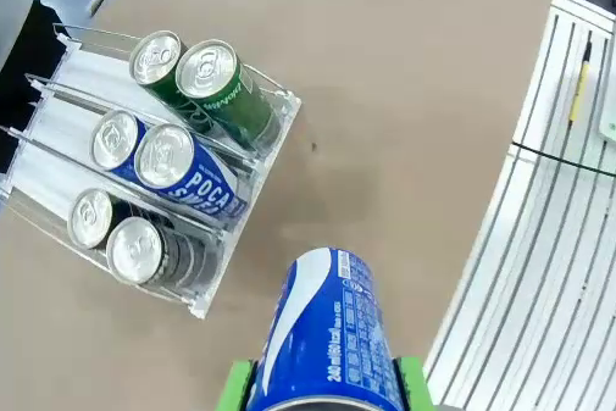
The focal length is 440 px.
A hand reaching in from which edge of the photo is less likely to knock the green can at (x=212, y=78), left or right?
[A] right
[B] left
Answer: A
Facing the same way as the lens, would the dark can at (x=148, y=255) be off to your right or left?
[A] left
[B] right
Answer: A
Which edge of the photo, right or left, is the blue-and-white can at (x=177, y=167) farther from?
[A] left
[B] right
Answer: B
